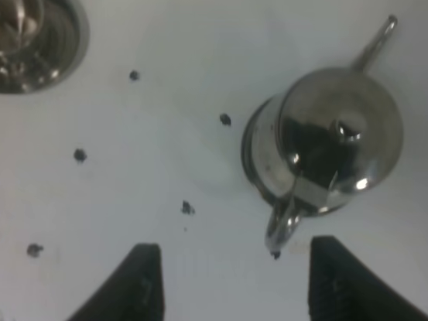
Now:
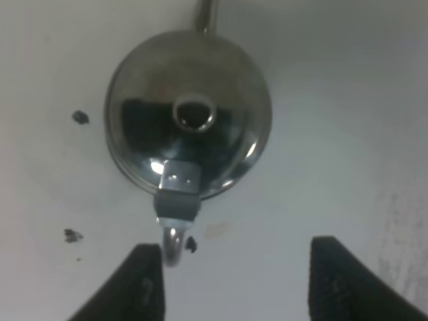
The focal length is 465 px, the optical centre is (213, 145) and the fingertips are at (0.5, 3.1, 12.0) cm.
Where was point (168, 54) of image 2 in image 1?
[338, 82]
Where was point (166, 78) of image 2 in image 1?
[334, 98]
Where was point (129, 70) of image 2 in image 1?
[306, 86]
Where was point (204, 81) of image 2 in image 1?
[362, 109]
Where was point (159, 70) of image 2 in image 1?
[329, 92]
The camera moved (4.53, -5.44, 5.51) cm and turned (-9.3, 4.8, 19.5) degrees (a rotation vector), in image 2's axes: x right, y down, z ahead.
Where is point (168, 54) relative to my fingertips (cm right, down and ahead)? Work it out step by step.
In image 1: (338, 82)
Lens distortion: small
With the camera's turn undone = (338, 82) rotated by (9.3, -4.8, -19.5) degrees = (260, -27)
Parallax in x = 260 - 168 = 92 px
Pixels from centre = 260 - 213 = 47 px
Depth = (focal length * move right - pixels from centre * move ahead) / parallax = (465 * 4.53 - 47 * 5.51) / 92 = (2106.45 - 258.97) / 92 = 1847.48 / 92 = 20.1 cm
Right of the camera = (x - centre x) * depth / focal length = (168 - 213) * 20.1 / 465 = -1.9 cm
Down from the camera = (y - centre y) * depth / focal length = (54 - 145) * 20.1 / 465 = -3.9 cm
From the fingertips = (right, down, depth) - fingertips = (-1.9, -3.9, 20.1) - (0.5, 3.1, 12.0) = (-2.4, -7.0, 8.1) cm
Between the fingers? no
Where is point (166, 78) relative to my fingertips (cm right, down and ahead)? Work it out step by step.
In image 1: (334, 98)
Lens distortion: small
With the camera's turn undone = (334, 98) rotated by (9.3, -4.8, -19.5) degrees = (262, -10)
Parallax in x = 262 - 166 = 96 px
Pixels from centre = 262 - 213 = 49 px
Depth = (focal length * move right - pixels from centre * move ahead) / parallax = (465 * 4.53 - 49 * 5.51) / 96 = (2106.45 - 269.99) / 96 = 1836.46 / 96 = 19.1 cm
Right of the camera = (x - centre x) * depth / focal length = (166 - 213) * 19.1 / 465 = -1.9 cm
Down from the camera = (y - centre y) * depth / focal length = (78 - 145) * 19.1 / 465 = -2.8 cm
From the fingertips = (right, down, depth) - fingertips = (-1.9, -2.8, 19.1) - (0.5, 3.1, 12.0) = (-2.4, -5.9, 7.1) cm
Between the fingers? no
